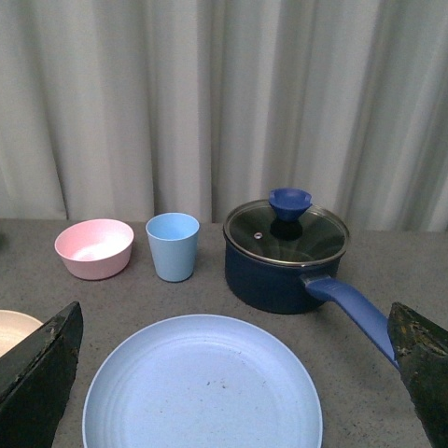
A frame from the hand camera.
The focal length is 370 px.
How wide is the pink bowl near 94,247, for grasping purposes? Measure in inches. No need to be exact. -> 4 in
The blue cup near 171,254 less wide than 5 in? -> yes
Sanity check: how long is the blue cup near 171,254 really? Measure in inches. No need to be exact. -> 4 in
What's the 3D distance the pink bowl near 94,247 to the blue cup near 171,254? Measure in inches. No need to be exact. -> 7 in
